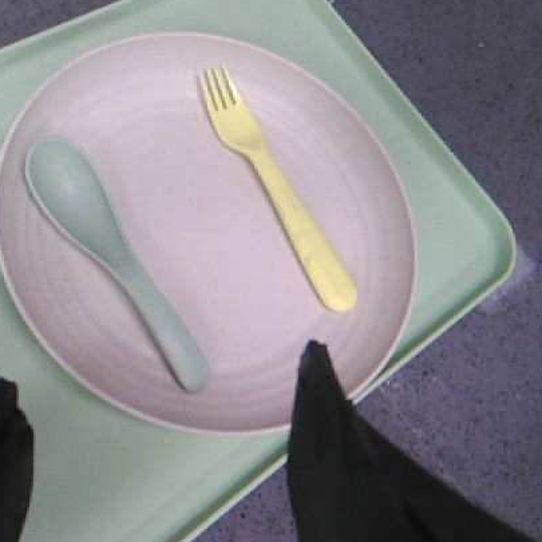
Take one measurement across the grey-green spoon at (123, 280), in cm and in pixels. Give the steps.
Actual size ≈ 14.9 cm
Edge pixels: (40, 142), (189, 391)
Apparent size = √((189 - 40)² + (391 - 142)²) = 290 px
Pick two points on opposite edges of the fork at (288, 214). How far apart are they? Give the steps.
Actual size ≈ 16.7 cm
Edge pixels: (203, 71), (346, 310)
Apparent size = √((346 - 203)² + (310 - 71)²) = 279 px
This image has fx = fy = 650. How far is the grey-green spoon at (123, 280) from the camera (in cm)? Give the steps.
Depth = focal length × actual size / apparent size = 650 × 14.9 / 290 = 33.4 cm
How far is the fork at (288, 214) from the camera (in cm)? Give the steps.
Depth = focal length × actual size / apparent size = 650 × 16.7 / 279 = 38.9 cm
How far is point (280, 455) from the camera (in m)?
0.33
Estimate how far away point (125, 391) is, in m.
0.31
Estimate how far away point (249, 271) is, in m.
0.36
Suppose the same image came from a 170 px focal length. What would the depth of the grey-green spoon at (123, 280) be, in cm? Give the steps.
Depth = focal length × actual size / apparent size = 170 × 14.9 / 290 = 8.7 cm
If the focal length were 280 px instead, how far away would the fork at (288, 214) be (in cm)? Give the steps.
Depth = focal length × actual size / apparent size = 280 × 16.7 / 279 = 16.8 cm
